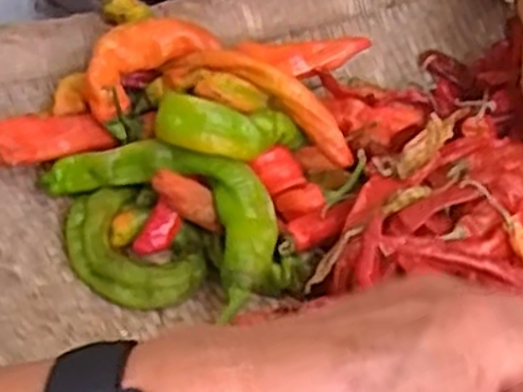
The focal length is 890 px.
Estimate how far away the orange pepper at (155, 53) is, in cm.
51.3
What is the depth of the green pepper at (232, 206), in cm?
48.0
